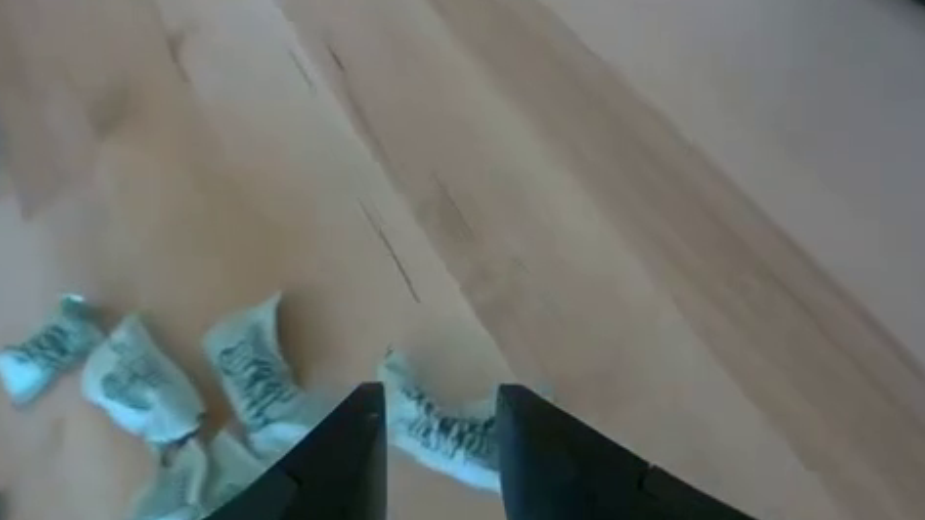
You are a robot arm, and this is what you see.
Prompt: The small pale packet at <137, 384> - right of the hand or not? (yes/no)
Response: no

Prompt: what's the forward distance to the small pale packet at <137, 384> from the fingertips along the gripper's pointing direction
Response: approx. 3.1 inches

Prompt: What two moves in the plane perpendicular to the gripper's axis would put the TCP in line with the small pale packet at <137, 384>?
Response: left by 3.4 inches; down by 1.4 inches

